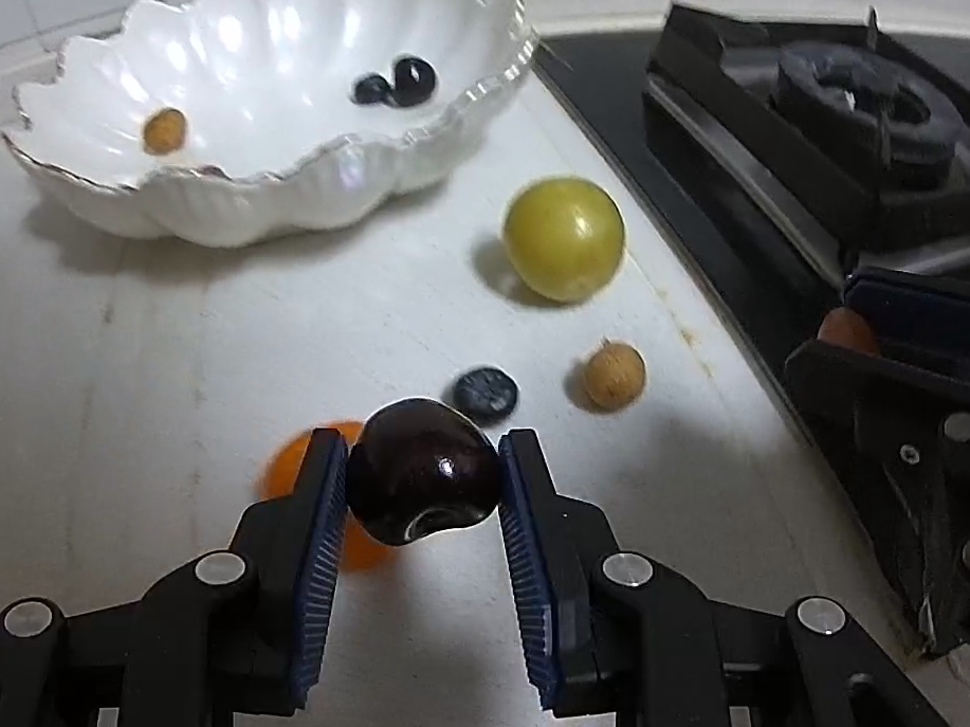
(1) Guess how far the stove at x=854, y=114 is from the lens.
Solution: 26.7 centimeters
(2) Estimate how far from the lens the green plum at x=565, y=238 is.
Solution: 23.1 centimeters
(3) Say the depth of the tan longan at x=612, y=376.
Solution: 20.7 centimeters
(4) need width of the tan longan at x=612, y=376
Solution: 2.5 centimeters
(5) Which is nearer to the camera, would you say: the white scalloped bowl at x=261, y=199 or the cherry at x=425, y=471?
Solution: the cherry
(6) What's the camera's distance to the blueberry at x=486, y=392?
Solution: 21.2 centimeters
